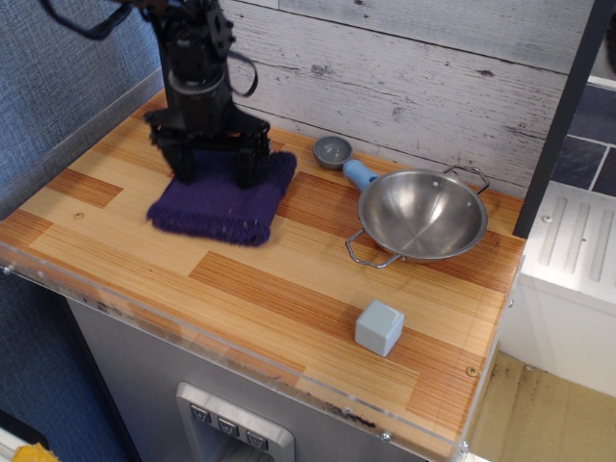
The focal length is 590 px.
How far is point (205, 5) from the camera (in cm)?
38.2
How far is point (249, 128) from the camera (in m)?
0.467
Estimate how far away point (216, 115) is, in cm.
45.5
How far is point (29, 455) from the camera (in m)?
0.264
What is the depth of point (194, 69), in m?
0.424
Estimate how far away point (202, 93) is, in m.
0.431
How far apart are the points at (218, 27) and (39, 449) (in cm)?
29.3
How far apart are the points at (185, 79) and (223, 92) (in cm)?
4.2
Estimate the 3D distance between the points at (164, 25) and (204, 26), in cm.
3.0
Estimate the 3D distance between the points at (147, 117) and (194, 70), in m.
0.077
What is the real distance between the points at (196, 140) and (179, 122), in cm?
2.1
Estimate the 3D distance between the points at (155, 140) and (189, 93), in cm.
7.9
